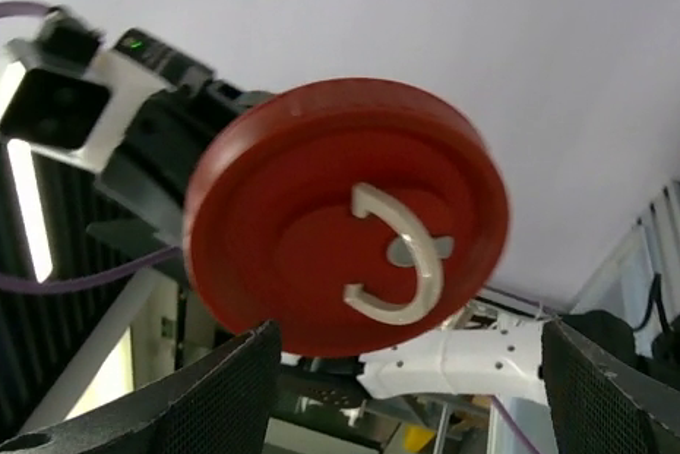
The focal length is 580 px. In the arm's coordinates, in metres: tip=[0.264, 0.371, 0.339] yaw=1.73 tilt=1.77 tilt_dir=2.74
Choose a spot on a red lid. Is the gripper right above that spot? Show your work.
Red lid: pixel (274, 245)
Spot straight below the gripper: right of the image
Gap right in the image: about -0.010 m
Gap up in the image: about 0.050 m
Image right, in the arm's axes = (cos(yaw), sin(yaw)) = (cos(1.73), sin(1.73)) = (-0.159, 0.987)
Image up, in the arm's axes = (-sin(yaw), cos(yaw)) = (-0.987, -0.159)
Move = gap right * image right + gap up * image up = -0.010 * (-0.159, 0.987) + 0.050 * (-0.987, -0.159) = (-0.048, -0.018) m
New position = tip + move = (0.264, 0.371) + (-0.048, -0.018) = (0.216, 0.353) m
Distance to move = sqrt((-0.048)^2 + (-0.018)^2) = 0.051 m
Lined up (within 0.02 m)? 0.051 >= 0.02, so no
